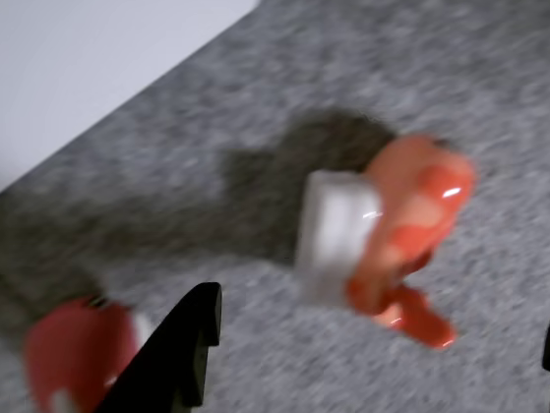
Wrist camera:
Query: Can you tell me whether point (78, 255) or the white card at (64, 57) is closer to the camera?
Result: The white card at (64, 57)
